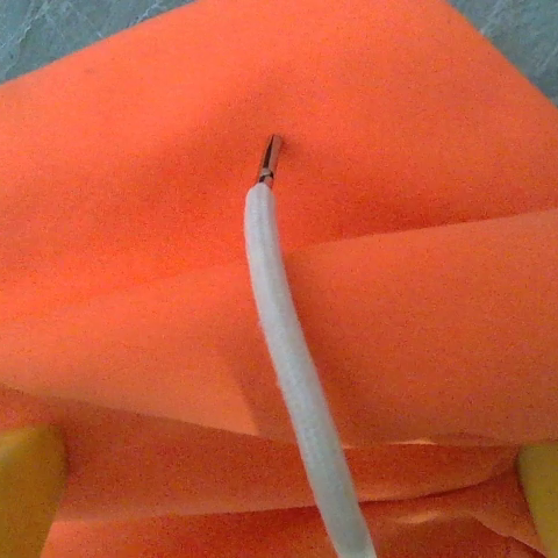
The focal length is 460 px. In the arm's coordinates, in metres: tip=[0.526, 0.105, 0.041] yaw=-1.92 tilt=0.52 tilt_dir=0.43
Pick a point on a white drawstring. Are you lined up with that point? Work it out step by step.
White drawstring: pixel (281, 315)
Where the gripper would land: (293, 446)
Gap right in the picture ≈ 0.008 m (measured parallel to the ground, though from here the point appears left of the landing spot)
Gap up in the picture ≈ 0.032 m
Picture right, in the arm's axes = (cos(yaw), sin(yaw)) = (cos(-1.92), sin(-1.92)) = (-0.342, -0.940)
Picture up, in the arm's axes = (-sin(yaw), cos(yaw)) = (0.940, -0.342)
Move = gap right · picture right + gap up · picture up = 0.008 · (-0.342, -0.940) + 0.032 · (0.940, -0.342) = (0.027, -0.018) m
Target = tip + move = (0.526, 0.105) + (0.027, -0.018) = (0.553, 0.087) m
Distance to move = √(0.027² + (-0.018)²) = 0.032 m
Lined up (within 0.02 m)? 0.032 ≥ 0.02, so no
